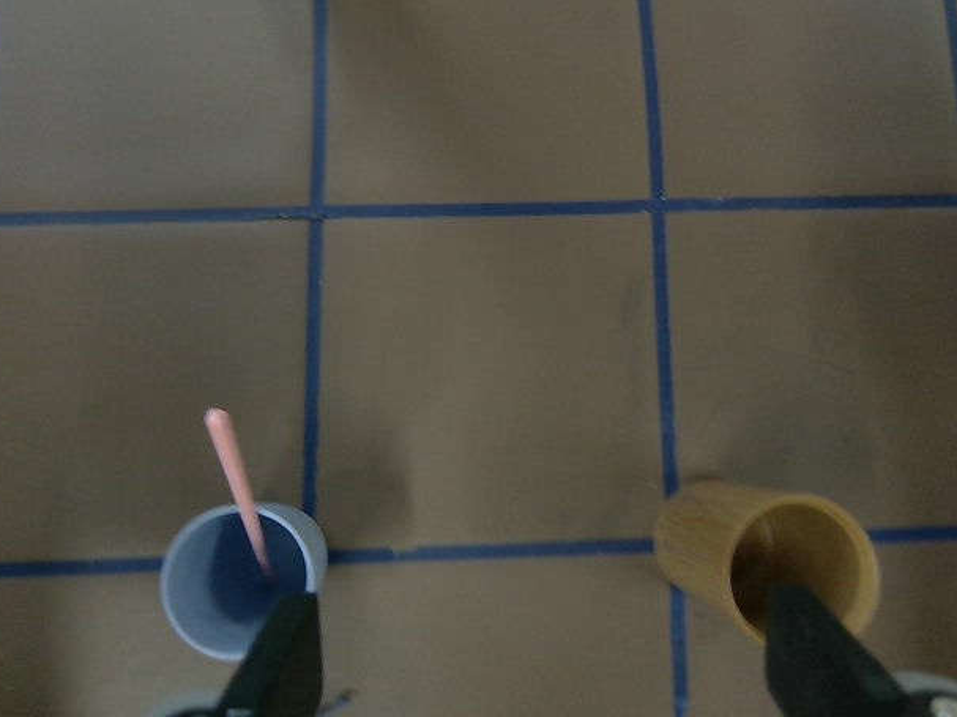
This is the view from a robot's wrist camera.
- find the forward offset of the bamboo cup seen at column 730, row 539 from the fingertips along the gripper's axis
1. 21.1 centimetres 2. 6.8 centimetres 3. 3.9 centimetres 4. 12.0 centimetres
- 1
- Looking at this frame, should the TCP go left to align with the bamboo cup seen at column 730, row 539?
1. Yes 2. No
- 2
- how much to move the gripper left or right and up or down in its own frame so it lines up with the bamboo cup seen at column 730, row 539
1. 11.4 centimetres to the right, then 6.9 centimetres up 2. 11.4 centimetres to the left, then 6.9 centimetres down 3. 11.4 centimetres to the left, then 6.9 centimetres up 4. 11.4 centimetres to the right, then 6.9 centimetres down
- 4
